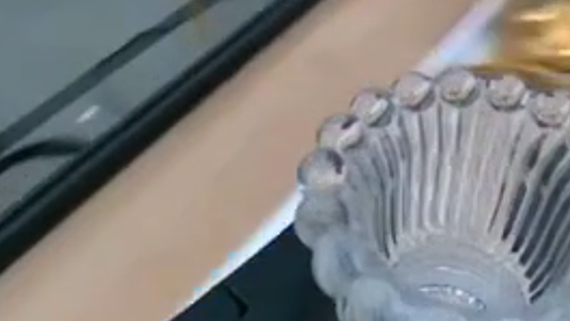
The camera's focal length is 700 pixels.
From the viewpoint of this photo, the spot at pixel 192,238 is 0.437 meters away.
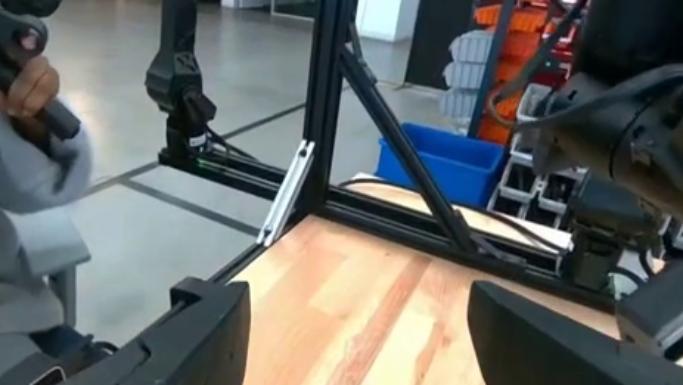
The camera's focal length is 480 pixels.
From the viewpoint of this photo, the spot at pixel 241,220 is 2.163 meters away.
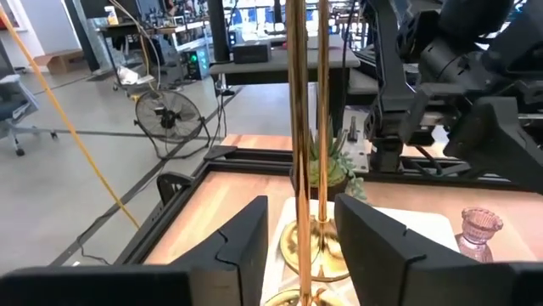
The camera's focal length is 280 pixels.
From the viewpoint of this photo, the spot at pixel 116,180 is 2.181 meters away.
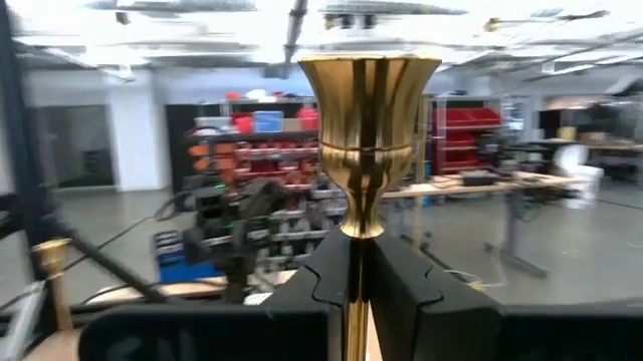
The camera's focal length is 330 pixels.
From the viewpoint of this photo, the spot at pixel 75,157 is 4.809 meters away.
